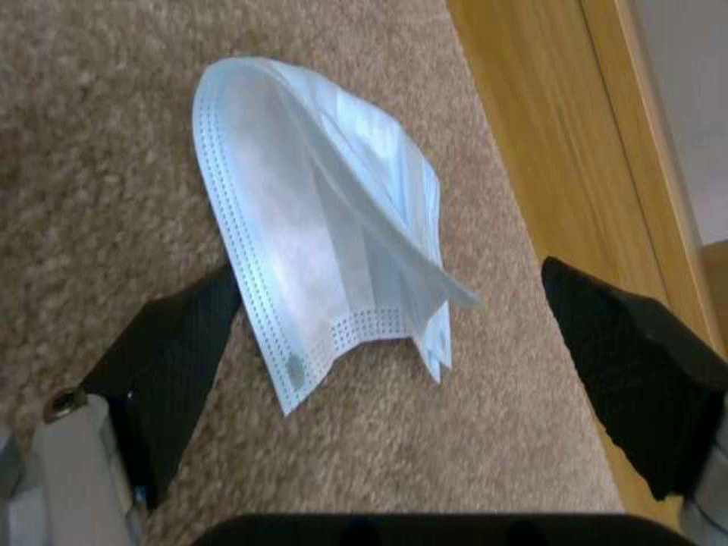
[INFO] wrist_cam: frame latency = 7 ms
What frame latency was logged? 7 ms
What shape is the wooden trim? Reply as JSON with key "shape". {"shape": "long straight strip"}
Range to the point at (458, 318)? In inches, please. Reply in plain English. From where the picture was taken, the point at (458, 318) is about 8.0 inches away.
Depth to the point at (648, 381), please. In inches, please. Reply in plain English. From the look of it, the point at (648, 381) is 3.3 inches from the camera.
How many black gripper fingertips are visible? Two fingertips
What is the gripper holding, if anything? It doesn't appear to be holding anything; its fingers are open on either side of a pale blue face mask.
